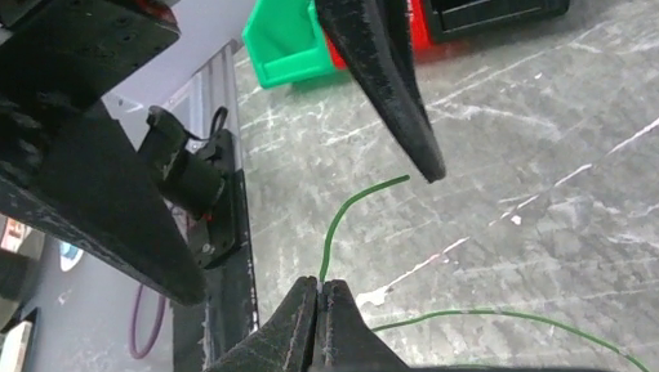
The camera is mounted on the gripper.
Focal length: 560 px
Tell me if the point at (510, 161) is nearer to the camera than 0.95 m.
yes

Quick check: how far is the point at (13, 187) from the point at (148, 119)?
44.7 cm

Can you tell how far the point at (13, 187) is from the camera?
14.1 cm

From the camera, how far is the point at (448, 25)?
49.7 cm

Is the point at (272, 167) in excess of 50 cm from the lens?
yes

